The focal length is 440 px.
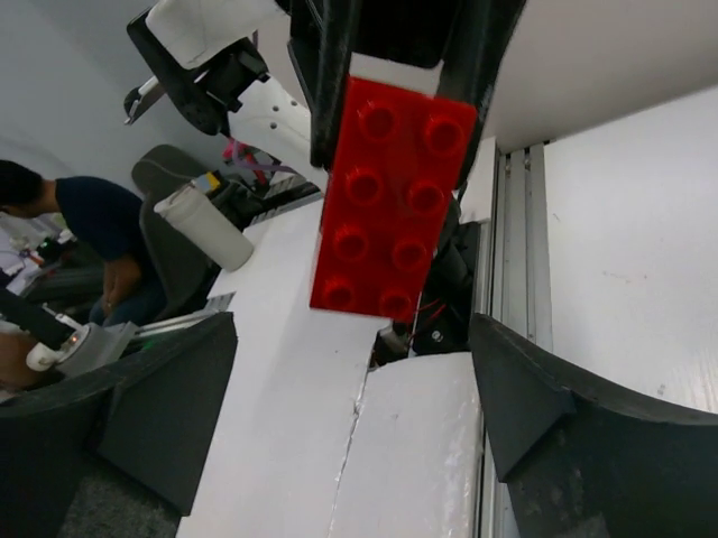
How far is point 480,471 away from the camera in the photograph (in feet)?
1.29

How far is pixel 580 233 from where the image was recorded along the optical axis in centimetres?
50.0

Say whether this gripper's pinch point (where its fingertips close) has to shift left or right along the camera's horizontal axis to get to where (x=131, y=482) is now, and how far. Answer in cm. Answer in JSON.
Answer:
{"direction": "left", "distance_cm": 4.0}

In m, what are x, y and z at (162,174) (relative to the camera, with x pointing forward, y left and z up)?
(2.618, 1.237, 0.548)

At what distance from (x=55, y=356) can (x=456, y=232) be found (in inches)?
32.15

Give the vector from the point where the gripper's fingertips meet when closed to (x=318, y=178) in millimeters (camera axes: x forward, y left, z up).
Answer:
(316, 48, 111)

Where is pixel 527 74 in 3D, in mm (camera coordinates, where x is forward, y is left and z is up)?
(630, -229, 276)

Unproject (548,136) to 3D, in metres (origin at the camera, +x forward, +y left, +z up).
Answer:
(0.686, -0.281, 0.203)

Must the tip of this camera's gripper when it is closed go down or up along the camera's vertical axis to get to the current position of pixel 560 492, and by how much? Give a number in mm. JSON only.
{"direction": "down", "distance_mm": 21}

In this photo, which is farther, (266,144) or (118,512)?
(266,144)

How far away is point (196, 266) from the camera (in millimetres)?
2011

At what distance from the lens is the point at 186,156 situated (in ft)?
8.92

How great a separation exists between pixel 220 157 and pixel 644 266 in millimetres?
2619

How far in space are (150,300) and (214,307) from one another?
1152 mm

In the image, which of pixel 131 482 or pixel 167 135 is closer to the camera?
pixel 131 482

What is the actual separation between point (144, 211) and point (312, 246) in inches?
48.38

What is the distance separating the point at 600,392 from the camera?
80 millimetres

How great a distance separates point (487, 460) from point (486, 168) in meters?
0.43

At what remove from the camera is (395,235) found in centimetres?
11.5

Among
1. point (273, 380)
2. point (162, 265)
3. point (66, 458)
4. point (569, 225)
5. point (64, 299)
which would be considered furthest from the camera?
point (64, 299)

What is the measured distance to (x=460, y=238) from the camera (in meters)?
0.59

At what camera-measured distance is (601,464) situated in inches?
2.50

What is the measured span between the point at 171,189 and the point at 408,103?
2860 millimetres

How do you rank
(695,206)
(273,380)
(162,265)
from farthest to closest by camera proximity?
(162,265) > (273,380) > (695,206)

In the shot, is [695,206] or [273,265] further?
[273,265]

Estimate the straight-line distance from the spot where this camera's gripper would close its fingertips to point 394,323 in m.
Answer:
0.42

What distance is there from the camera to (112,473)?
78 millimetres
